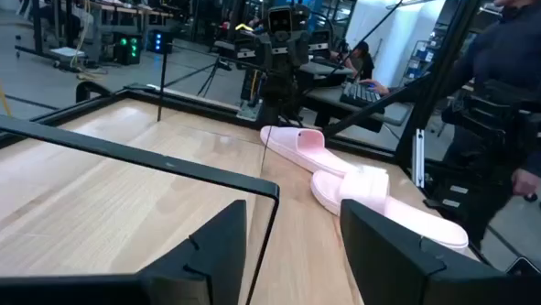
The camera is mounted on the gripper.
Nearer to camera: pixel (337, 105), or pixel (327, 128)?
Pixel (327, 128)
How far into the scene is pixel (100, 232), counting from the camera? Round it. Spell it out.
Thirty-one centimetres
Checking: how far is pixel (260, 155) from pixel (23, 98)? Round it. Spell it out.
Two hundred seventy-five centimetres
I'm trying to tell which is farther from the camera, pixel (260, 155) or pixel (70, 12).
Pixel (70, 12)
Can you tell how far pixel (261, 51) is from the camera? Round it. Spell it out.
Fifty-seven centimetres
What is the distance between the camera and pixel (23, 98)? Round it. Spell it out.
Two hundred forty-one centimetres
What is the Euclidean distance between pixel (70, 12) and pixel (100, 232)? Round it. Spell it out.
Four hundred forty centimetres
